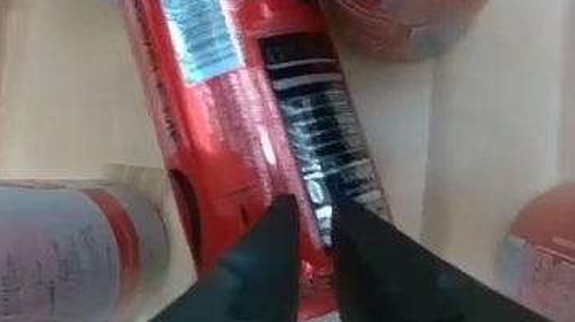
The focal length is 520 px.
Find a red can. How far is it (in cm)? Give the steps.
Location: (253, 111)
Opposite edges: (164, 154), (349, 92)
Size in the image = √((349 - 164)² + (154 - 92)²) = 195 px
True size ≈ 5.9 cm
Depth = focal length · true size / size in the image = 520 · 5.9 / 195 = 15.7 cm
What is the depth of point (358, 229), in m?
0.087
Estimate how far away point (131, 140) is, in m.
0.218
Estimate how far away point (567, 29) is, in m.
0.194
